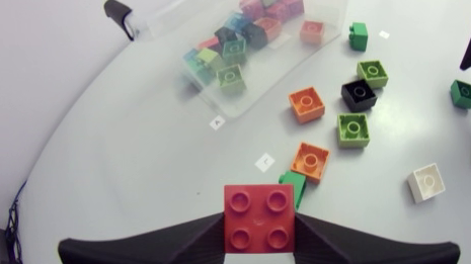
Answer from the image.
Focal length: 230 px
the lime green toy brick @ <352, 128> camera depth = 230 millimetres
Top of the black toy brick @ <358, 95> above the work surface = 23 millimetres
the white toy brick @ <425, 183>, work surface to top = 23 millimetres
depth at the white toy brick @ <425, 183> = 184 millimetres
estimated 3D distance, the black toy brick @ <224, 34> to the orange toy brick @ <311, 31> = 136 millimetres
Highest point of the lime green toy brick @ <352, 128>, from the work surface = 23 millimetres
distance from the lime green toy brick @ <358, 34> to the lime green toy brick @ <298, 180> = 218 millimetres
